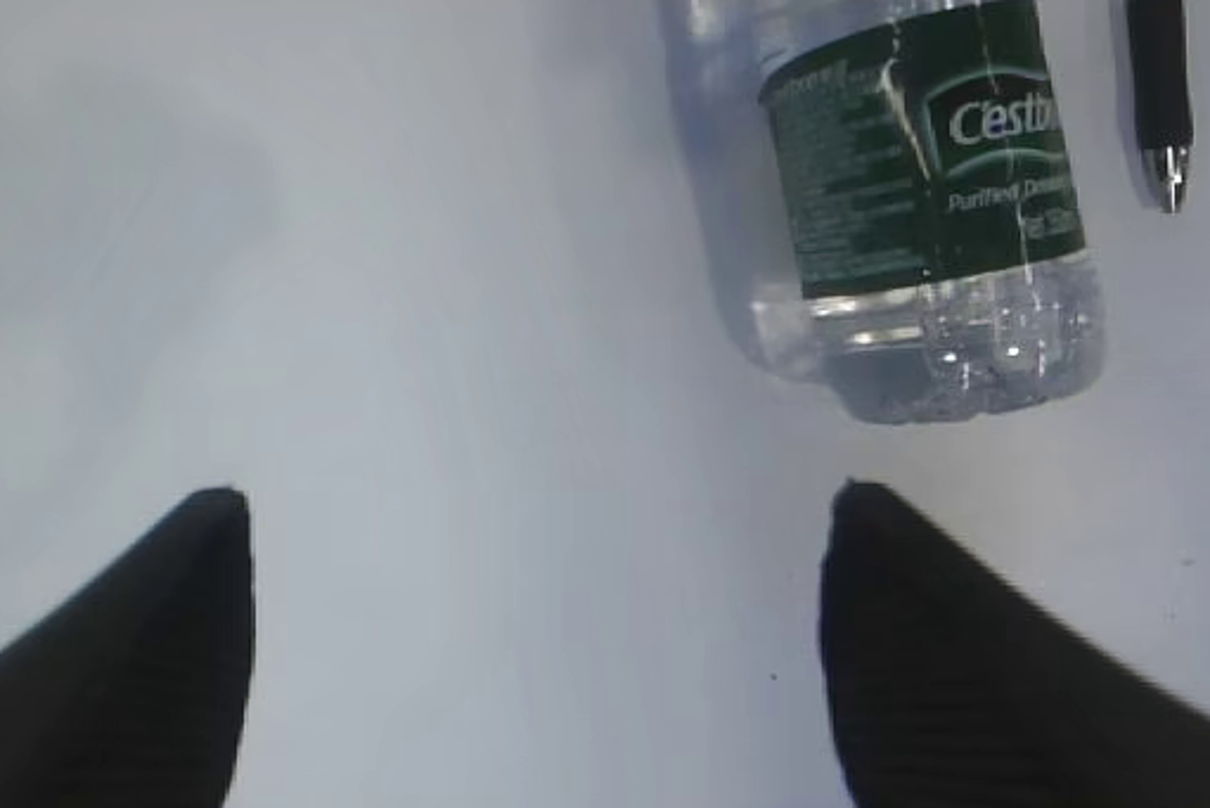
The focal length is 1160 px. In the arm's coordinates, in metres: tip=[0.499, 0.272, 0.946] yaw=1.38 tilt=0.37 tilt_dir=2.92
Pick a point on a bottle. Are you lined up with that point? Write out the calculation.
Bottle: pixel (953, 302)
Where the gripper would land: (518, 393)
Offset right in the picture ≈ 0.087 m
Offset up in the picture ≈ 0.025 m
Picture right, in the arm's axes = (cos(yaw), sin(yaw)) = (cos(1.38), sin(1.38)) = (0.190, 0.982)
Picture up, in the arm's axes = (-sin(yaw), cos(yaw)) = (-0.982, 0.190)
Move = offset right · picture right + offset up · picture up = 0.087 · (0.190, 0.982) + 0.025 · (-0.982, 0.190) = (-0.008, 0.090) m
Goal = tip + move = (0.499, 0.272) + (-0.008, 0.090) = (0.491, 0.362) m
Distance to move = √((-0.008)² + 0.090²) = 0.090 m
Lined up (within 0.02 m)? 0.090 ≥ 0.02, so no
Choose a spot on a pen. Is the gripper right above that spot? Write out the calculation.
Pen: pixel (1159, 65)
Where the gripper would land: (518, 393)
Offset right in the picture ≈ 0.155 m
Offset up in the picture ≈ 0.082 m
Picture right, in the arm's axes = (cos(yaw), sin(yaw)) = (cos(1.38), sin(1.38)) = (0.190, 0.982)
Picture up, in the arm's axes = (-sin(yaw), cos(yaw)) = (-0.982, 0.190)
Move = offset right · picture right + offset up · picture up = 0.155 · (0.190, 0.982) + 0.082 · (-0.982, 0.190) = (-0.051, 0.168) m
Goal = tip + move = (0.499, 0.272) + (-0.051, 0.168) = (0.448, 0.440) m
Distance to move = √((-0.051)² + 0.168²) = 0.176 m
Lined up (within 0.02 m)? 0.176 ≥ 0.02, so no
